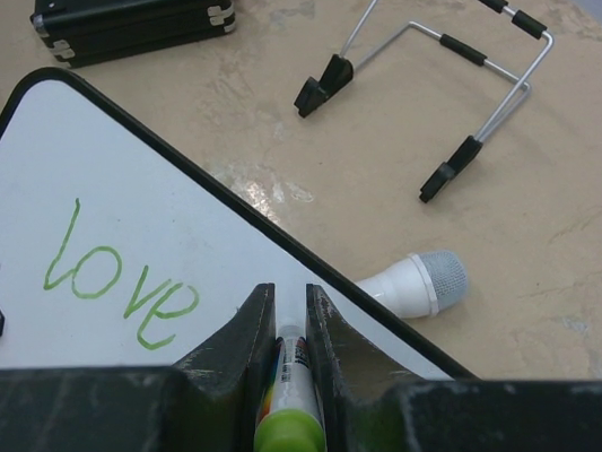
Operator: Given the white microphone @ (413, 283) and the green-capped marker @ (289, 375), return the one farther from the camera.
Robot: The white microphone
Operator: Tell me if point (260, 185) is nearer to the camera than 20 centimeters.
Robot: No
Operator: Which is nearer in depth, point (521, 353) or point (36, 278)?
Robot: Point (36, 278)
Operator: Compare the depth of point (471, 251) and point (181, 243); which is closer to the camera?
Robot: Point (181, 243)
